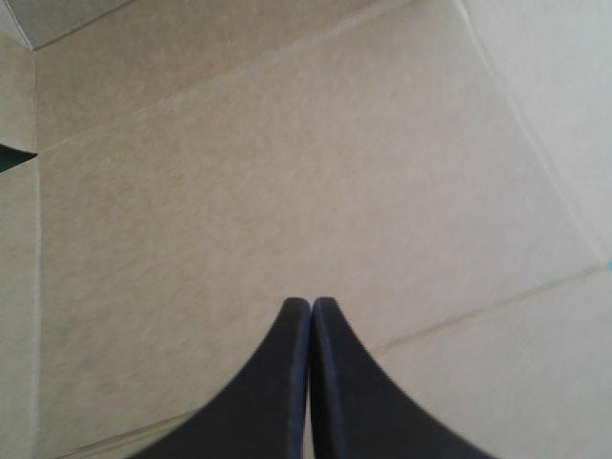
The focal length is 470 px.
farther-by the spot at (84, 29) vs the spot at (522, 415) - 115 mm.
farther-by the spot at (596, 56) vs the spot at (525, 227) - 116 mm.
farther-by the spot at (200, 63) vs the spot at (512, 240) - 50 mm.
